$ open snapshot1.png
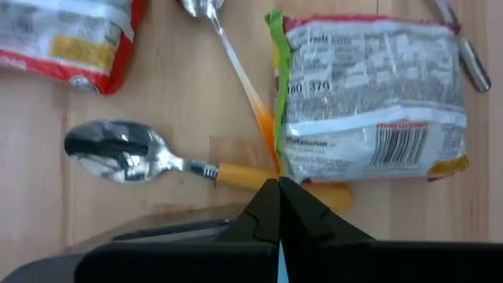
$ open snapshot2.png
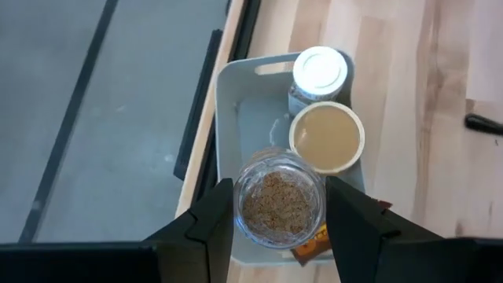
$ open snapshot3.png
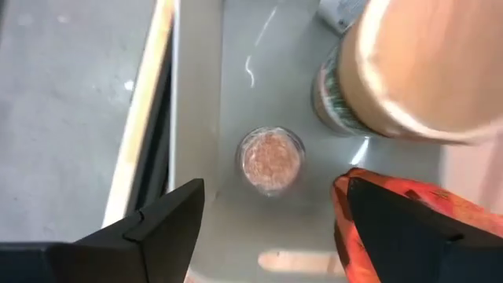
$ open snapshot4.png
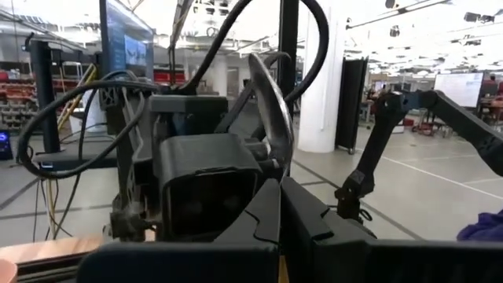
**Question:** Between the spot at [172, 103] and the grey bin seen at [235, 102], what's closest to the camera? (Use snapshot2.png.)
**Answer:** The grey bin seen at [235, 102].

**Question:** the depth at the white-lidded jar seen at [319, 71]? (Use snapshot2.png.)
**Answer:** 8.5 in.

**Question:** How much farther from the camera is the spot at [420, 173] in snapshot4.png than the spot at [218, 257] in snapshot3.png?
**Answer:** 141.5 in.

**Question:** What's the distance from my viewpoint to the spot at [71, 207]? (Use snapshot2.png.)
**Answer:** 51.2 in.

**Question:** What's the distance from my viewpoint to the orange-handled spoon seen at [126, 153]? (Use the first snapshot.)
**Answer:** 6.4 in.

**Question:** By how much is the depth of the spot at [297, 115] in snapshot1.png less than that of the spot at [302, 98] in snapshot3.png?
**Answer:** 1.7 in.

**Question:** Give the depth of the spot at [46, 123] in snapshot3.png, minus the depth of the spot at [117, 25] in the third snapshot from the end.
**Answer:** -51.4 in.

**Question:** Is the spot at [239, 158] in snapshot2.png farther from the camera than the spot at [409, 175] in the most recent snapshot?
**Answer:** No.

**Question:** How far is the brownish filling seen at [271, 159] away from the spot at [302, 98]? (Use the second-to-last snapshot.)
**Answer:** 2.0 in.

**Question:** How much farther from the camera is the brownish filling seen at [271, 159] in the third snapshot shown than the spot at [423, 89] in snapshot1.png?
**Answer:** 2.1 in.

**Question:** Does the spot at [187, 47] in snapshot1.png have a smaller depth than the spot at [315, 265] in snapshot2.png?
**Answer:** Yes.

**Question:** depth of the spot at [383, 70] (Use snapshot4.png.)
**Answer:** 210.6 in.

